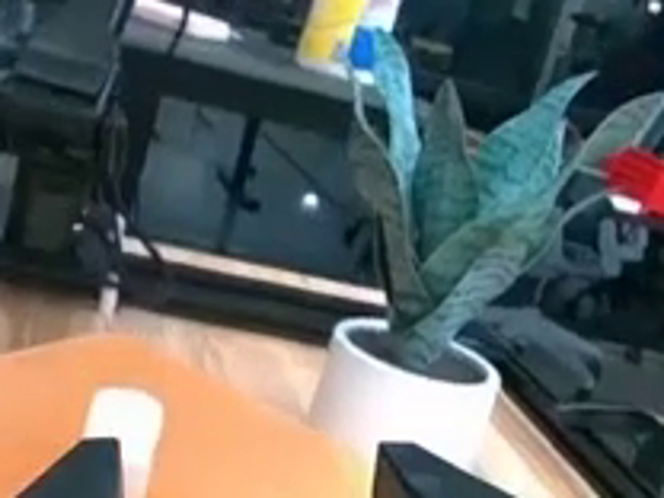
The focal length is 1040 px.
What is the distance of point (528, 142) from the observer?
587mm

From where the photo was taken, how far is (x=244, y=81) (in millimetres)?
1283

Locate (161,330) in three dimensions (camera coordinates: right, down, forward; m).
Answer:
(-0.121, 0.057, 0.720)

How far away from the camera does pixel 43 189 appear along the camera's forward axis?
71.4cm

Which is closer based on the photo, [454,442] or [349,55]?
[454,442]

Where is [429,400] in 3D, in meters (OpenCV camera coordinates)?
(0.048, 0.079, 0.550)

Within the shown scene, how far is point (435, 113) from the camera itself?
0.572 metres

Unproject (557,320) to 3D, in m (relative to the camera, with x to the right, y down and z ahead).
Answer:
(0.734, 0.246, 3.619)

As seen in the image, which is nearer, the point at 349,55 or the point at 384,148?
the point at 384,148

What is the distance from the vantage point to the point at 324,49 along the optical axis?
134.1cm

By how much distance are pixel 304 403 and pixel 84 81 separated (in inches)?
10.21

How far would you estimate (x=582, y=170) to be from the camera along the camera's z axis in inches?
21.53

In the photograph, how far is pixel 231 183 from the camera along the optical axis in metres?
3.702

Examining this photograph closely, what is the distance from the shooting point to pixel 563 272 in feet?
11.562

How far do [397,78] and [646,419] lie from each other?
31.6 cm

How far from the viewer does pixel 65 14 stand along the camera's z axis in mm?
676

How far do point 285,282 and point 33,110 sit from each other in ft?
0.886

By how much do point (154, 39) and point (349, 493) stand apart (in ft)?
3.151

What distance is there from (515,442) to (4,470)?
376mm
